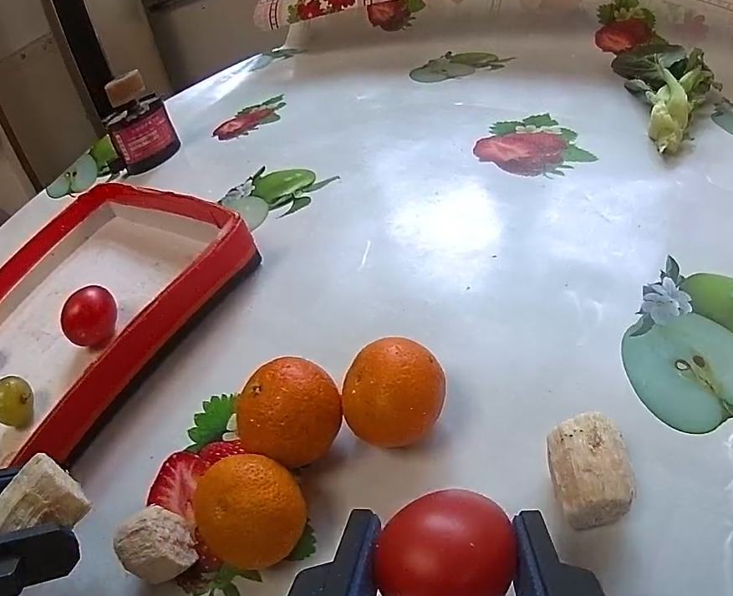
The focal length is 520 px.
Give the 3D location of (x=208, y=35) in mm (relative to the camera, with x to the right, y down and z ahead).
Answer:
(-638, -1040, 1764)

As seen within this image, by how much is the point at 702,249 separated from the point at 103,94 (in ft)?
6.699

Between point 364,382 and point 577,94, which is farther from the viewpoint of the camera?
point 577,94

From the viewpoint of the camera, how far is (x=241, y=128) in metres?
0.437

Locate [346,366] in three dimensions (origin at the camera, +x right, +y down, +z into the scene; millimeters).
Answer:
(-8, 26, 198)

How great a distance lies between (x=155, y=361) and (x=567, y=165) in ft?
0.792

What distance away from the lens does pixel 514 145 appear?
0.991ft

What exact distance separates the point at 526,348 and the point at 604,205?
0.107m

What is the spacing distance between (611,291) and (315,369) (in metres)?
0.124

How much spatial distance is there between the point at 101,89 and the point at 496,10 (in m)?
1.731

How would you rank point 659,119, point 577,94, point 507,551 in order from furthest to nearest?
point 577,94 → point 659,119 → point 507,551

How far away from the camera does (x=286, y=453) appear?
6.05 inches

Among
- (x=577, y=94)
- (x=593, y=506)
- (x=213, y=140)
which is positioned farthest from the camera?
(x=213, y=140)

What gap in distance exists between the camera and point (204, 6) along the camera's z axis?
5.503 feet

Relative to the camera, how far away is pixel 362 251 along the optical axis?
0.250 m

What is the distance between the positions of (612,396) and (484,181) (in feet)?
0.501

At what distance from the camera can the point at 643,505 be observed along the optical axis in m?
0.129

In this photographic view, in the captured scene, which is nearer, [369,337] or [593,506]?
[593,506]

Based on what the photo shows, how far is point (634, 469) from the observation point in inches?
5.44

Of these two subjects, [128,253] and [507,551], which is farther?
[128,253]

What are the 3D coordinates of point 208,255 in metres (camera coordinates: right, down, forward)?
(-0.072, -0.021, 0.227)

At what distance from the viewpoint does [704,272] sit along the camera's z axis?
0.192m

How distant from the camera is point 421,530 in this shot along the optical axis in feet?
0.319
